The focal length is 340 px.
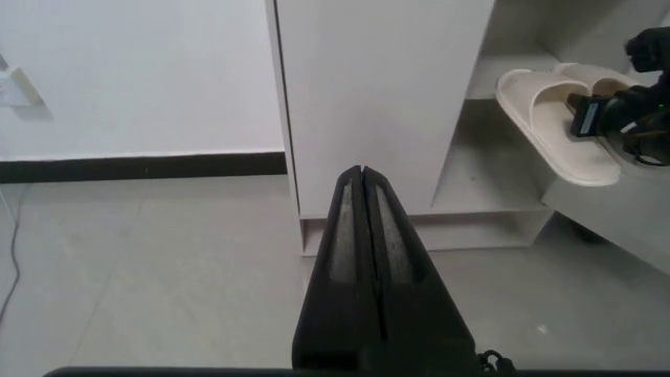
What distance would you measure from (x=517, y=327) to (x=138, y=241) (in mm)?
674

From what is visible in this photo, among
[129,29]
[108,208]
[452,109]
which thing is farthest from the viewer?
[108,208]

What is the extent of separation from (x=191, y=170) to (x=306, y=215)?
324 millimetres

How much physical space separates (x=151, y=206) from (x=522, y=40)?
737 mm

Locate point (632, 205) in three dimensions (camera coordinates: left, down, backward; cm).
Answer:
(-38.6, 1.8, -43.3)

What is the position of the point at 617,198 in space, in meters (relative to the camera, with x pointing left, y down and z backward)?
(-0.375, 0.008, -0.444)

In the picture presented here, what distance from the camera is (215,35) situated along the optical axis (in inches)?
21.12

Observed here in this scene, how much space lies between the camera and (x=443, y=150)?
1.456 ft

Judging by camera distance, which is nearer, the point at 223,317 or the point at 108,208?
the point at 223,317

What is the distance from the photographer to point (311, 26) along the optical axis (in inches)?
12.59

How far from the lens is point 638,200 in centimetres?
42.6

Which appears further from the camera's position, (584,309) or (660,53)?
(584,309)

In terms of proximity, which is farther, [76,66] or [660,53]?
[76,66]

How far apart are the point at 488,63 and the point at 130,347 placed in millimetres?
684

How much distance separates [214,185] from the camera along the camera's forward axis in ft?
2.327

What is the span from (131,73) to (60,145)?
23.6 centimetres

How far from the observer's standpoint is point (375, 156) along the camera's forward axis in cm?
44.3

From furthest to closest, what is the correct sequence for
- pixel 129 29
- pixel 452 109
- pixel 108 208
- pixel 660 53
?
pixel 108 208 > pixel 129 29 > pixel 452 109 > pixel 660 53

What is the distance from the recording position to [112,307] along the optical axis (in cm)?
55.6

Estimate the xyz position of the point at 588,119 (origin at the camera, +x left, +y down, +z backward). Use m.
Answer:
(-0.235, -0.066, -0.310)

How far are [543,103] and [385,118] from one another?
0.555ft

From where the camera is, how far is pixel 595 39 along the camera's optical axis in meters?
0.436

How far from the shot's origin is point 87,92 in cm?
58.9
